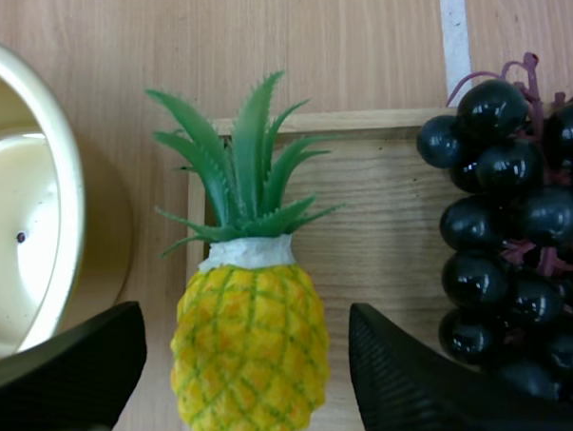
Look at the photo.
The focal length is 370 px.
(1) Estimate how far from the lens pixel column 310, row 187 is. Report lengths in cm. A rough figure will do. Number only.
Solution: 18
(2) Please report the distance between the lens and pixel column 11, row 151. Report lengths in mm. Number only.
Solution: 210
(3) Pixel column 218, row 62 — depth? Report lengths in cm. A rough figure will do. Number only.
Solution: 20
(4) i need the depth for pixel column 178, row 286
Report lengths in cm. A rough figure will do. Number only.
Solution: 19
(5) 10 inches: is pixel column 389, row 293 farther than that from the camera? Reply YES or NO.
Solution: NO
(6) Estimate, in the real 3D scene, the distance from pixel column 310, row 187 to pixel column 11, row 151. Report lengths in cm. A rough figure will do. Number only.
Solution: 17
